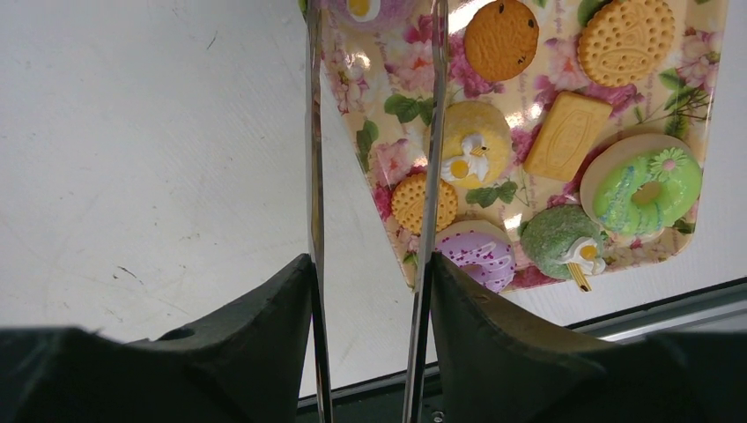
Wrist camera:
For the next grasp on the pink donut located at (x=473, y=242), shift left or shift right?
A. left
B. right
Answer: B
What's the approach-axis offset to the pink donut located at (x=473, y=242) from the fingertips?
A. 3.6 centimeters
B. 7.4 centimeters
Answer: B
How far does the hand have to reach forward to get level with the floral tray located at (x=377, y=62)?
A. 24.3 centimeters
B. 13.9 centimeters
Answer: B
